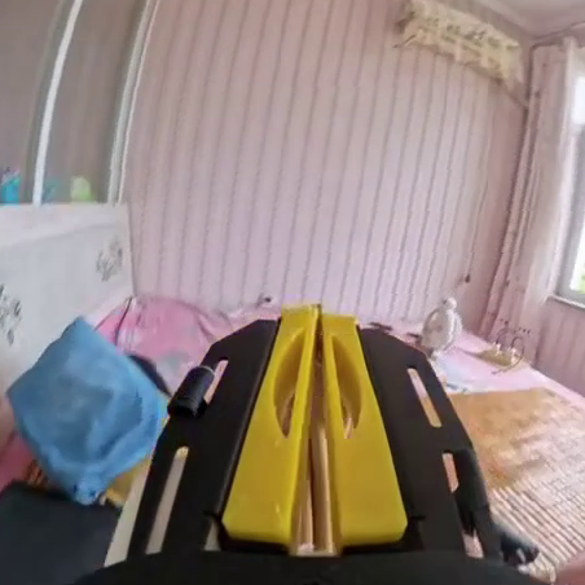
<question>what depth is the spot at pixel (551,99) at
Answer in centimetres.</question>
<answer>254.8 cm</answer>
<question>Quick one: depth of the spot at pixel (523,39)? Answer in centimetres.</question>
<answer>265.8 cm</answer>
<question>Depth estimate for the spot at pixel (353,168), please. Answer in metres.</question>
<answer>2.726 m</answer>
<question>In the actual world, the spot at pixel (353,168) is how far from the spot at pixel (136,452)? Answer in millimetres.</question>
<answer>2515 mm</answer>
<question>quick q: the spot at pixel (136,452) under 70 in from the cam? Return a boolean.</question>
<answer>True</answer>
